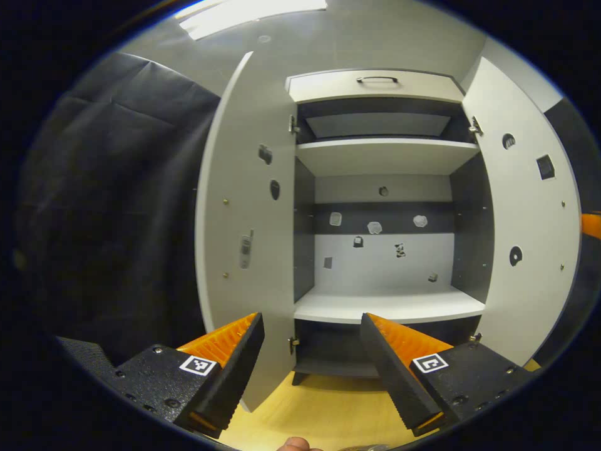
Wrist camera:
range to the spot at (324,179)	65.5cm.
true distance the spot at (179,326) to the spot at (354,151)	86.4cm.
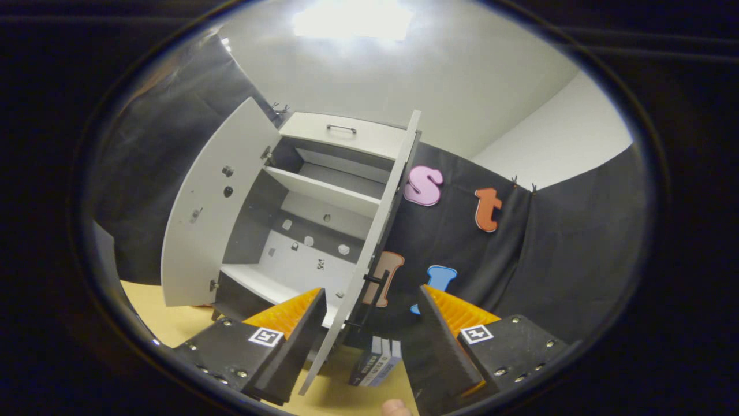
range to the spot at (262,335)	6.3cm.
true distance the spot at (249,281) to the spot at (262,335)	65.1cm.
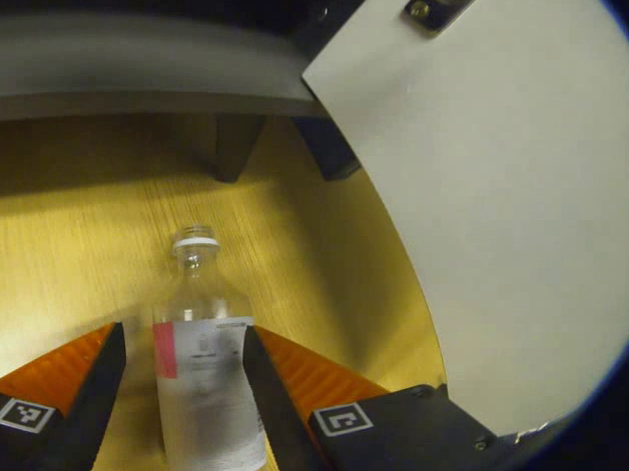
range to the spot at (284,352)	12.9cm.
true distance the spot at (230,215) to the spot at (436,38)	19.8cm.
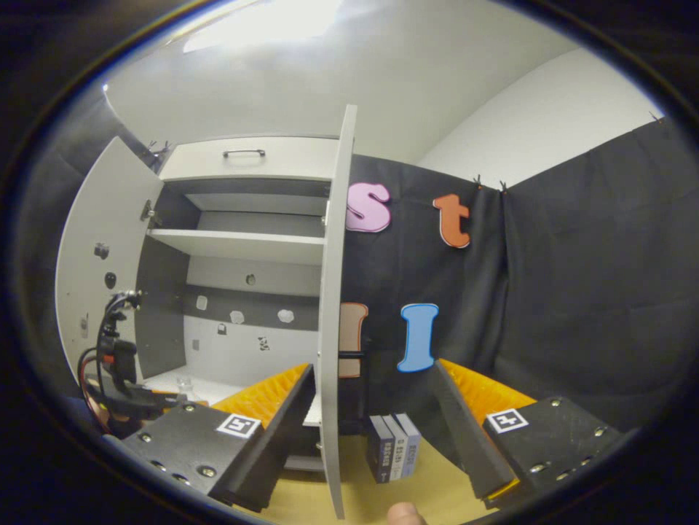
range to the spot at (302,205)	64.7cm.
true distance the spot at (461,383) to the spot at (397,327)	74.8cm.
